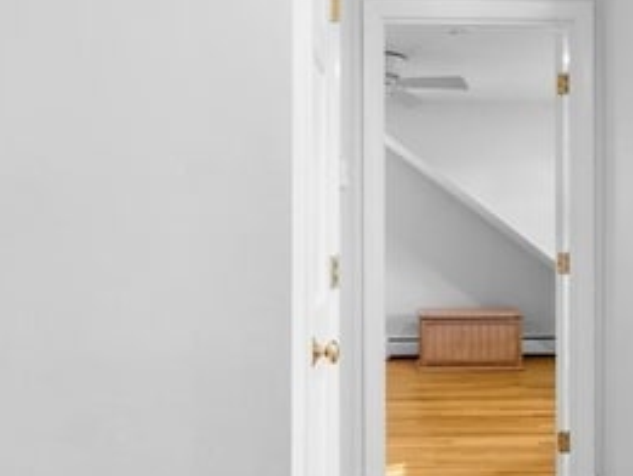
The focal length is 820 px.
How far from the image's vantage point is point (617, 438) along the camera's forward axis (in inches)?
116

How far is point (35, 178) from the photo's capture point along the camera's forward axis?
1.61 metres

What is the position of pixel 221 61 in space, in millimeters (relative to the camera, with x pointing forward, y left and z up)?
(1578, 169, 327)

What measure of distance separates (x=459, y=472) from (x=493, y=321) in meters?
3.28

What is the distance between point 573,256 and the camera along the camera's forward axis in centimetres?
324

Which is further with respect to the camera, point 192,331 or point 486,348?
point 486,348

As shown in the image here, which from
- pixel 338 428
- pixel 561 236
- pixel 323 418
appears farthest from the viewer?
pixel 561 236

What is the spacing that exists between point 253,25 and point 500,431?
3777 millimetres

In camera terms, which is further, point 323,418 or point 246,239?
point 323,418

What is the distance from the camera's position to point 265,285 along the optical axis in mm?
1568

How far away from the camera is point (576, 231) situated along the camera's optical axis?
3.23 metres

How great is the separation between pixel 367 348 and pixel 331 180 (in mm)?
1054

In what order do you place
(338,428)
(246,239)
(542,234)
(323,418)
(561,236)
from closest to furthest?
(246,239), (323,418), (338,428), (561,236), (542,234)

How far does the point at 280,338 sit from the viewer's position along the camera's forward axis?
1.57m

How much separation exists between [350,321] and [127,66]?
5.87 feet

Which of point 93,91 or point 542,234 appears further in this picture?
point 542,234

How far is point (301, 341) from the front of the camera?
5.50ft

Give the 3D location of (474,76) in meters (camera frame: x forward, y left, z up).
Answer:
(5.82, -1.14, 1.16)

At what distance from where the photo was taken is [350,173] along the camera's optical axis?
321 cm

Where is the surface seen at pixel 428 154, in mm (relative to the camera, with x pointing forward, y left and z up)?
(7260, -1010, 745)

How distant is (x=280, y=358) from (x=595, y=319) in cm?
202

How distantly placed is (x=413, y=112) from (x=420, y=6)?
401 cm

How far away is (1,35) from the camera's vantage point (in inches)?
63.6
